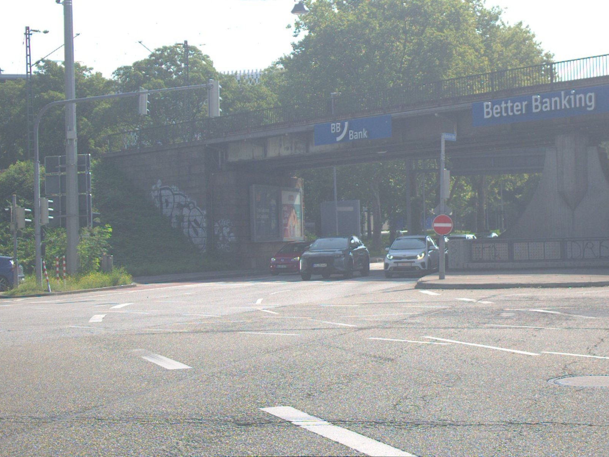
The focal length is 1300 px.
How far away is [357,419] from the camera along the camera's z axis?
30.9 feet

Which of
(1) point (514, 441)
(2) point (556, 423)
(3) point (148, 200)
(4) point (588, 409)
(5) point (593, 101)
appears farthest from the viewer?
(3) point (148, 200)

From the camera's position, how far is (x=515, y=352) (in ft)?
45.7

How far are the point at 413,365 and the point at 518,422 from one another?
3.59 m

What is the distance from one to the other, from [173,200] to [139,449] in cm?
5898

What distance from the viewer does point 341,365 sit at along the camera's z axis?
1270 centimetres

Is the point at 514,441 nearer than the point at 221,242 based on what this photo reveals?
Yes

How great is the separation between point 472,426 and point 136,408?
2.76 m

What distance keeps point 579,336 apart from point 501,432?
26.5 ft

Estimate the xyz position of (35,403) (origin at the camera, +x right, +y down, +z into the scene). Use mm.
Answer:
(-2211, 1429, 10753)

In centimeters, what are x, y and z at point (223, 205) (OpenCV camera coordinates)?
(-395, -110, 6380)

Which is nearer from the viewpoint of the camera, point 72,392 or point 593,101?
point 72,392

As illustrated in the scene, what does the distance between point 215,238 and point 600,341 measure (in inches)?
1927

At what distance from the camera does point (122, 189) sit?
2696 inches

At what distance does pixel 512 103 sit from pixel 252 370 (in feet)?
120

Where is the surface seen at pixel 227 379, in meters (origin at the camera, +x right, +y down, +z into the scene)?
(-0.70, 1.37, 11.85)

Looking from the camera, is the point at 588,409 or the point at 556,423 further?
the point at 588,409

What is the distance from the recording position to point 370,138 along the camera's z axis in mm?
54218

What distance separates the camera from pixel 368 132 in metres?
54.2

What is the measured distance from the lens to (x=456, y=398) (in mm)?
10257

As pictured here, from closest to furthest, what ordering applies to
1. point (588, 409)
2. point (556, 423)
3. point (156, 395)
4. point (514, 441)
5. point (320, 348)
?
point (514, 441), point (556, 423), point (588, 409), point (156, 395), point (320, 348)

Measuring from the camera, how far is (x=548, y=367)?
12302 mm

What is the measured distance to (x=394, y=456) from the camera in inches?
314
